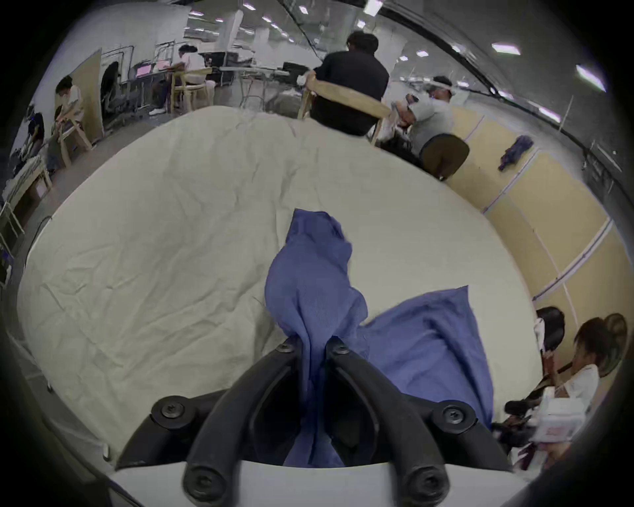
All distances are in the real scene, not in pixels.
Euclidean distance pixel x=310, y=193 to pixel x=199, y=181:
23.5 centimeters.
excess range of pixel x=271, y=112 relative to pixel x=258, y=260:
117.8 centimeters.
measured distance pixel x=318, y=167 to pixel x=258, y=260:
34.1 centimeters.
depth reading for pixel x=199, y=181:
31.4 centimeters.
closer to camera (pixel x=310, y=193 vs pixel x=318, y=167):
Pixel x=310, y=193.
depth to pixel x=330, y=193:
41.2 centimeters.
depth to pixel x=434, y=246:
43.1 centimeters.
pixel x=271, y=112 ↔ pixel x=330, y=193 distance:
166.8 centimeters.
